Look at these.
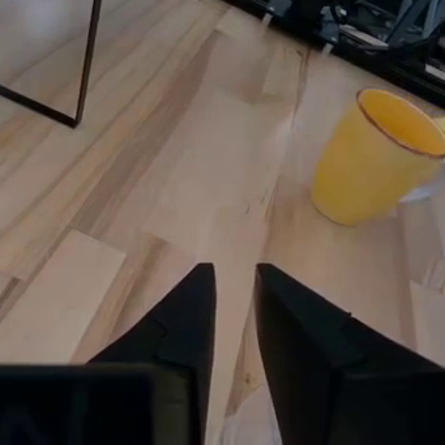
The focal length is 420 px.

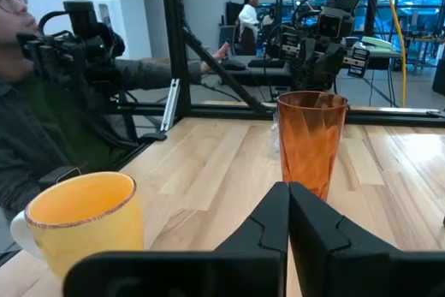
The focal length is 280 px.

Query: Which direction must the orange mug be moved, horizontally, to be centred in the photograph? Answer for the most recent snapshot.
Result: right
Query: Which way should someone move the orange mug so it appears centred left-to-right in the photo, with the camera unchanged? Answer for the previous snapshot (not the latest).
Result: left
